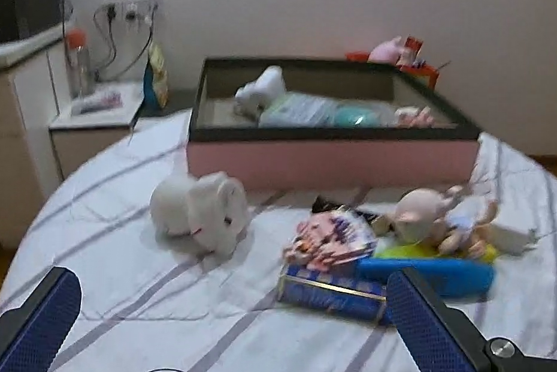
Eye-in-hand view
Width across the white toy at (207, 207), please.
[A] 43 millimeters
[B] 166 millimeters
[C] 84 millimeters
[A] 43 millimeters
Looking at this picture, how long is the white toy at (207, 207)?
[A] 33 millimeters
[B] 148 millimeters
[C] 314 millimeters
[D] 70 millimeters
[D] 70 millimeters
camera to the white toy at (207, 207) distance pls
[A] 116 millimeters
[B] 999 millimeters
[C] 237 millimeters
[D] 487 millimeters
[C] 237 millimeters
